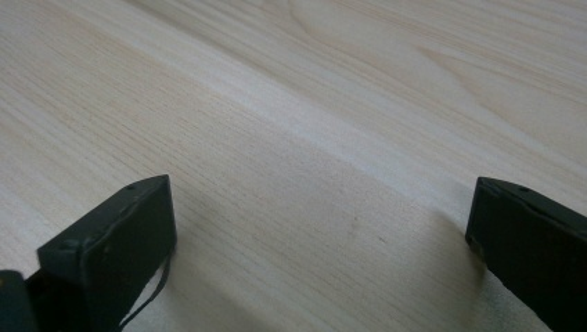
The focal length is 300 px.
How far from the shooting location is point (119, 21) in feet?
0.49

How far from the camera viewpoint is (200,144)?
0.12 m

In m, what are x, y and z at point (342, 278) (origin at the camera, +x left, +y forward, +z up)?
(-0.016, 0.094, -0.036)

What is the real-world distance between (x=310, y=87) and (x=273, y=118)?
0.02 m

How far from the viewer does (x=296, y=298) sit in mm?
92

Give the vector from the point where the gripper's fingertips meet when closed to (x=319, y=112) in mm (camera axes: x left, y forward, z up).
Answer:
(-2, 11, 28)

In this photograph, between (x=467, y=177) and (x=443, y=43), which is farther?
(x=443, y=43)

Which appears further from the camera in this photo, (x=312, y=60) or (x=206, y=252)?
(x=312, y=60)

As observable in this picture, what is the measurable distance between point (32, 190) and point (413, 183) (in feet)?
0.45

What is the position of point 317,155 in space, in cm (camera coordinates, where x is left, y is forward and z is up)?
(-0.9, 11.5, 0.4)

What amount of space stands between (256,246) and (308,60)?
8.6cm

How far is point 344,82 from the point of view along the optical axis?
0.13 meters

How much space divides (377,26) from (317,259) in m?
0.12

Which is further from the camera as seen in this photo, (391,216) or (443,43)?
(443,43)

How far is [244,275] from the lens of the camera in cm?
9.5

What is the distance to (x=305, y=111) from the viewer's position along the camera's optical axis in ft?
0.41

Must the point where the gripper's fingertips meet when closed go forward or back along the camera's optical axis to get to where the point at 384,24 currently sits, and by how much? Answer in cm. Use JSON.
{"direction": "forward", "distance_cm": 3.6}

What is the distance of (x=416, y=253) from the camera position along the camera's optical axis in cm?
9.8

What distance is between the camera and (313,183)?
109 millimetres

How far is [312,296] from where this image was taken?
3.62 inches

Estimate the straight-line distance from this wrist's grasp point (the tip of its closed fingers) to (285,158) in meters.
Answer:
0.01

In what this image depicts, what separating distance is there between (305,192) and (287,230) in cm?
1.5

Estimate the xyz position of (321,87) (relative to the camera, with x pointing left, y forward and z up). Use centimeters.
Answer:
(-1.2, 12.9, 3.3)

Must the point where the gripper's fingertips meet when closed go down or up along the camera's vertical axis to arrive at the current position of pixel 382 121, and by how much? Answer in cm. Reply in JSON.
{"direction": "up", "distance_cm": 2.5}

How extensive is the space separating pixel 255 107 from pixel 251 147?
0.02 metres
